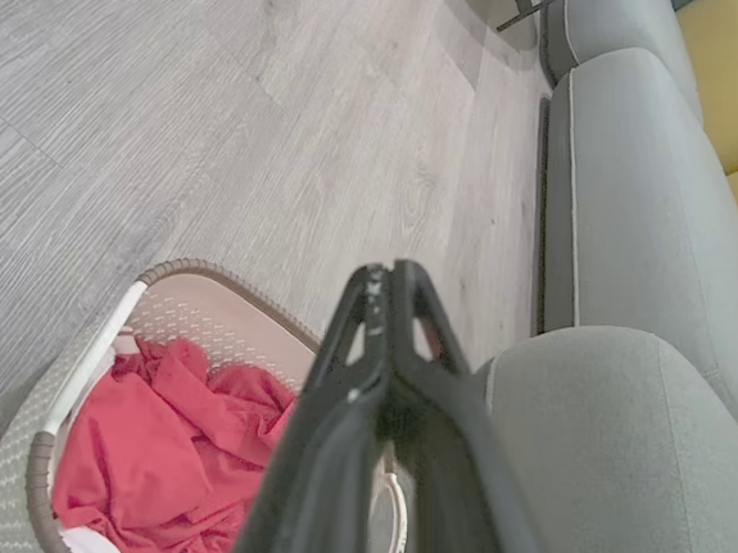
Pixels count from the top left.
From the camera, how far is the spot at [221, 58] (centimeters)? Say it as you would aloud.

Eighty centimetres

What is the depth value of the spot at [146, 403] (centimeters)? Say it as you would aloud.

Fifty-two centimetres

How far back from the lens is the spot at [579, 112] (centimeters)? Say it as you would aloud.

One hundred sixty-one centimetres

